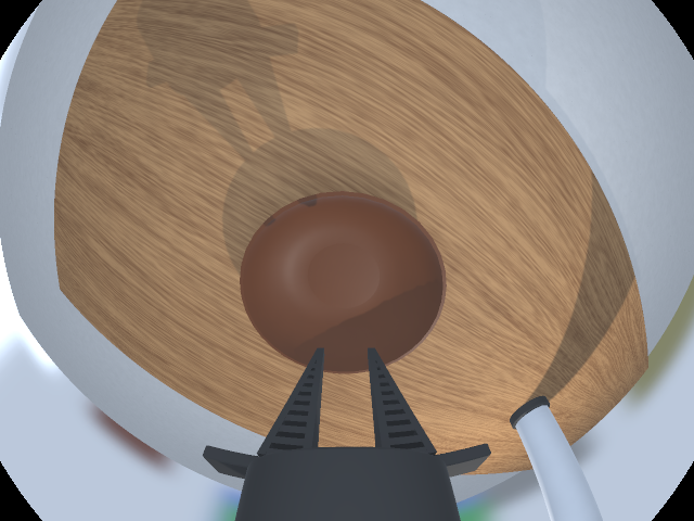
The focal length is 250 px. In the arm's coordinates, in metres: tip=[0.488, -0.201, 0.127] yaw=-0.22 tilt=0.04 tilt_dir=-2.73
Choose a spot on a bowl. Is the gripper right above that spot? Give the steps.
Bowl: at (343, 280)
Spot straight below the gripper: (348, 278)
Error right in the image ≈ -0.006 m
Error up in the image ≈ -0.002 m
Image right, in the arm's axes = (cos(yaw), sin(yaw)) = (cos(-0.22), sin(-0.22)) = (0.976, -0.218)
Image up, in the arm's axes = (-sin(yaw), cos(yaw)) = (0.218, 0.976)
Move = error right × image right + error up × image up = -0.006 × (0.976, -0.218) + (-0.002) × (0.218, 0.976) = (-0.006, -0.001) m
Goal = tip + move = (0.488, -0.201) + (-0.006, -0.001) = (0.482, -0.202) m
Distance to move = √((-0.006)² + (-0.001)²) = 0.006 m
Lined up (within 0.02 m)? 0.006 < 0.02, so yes
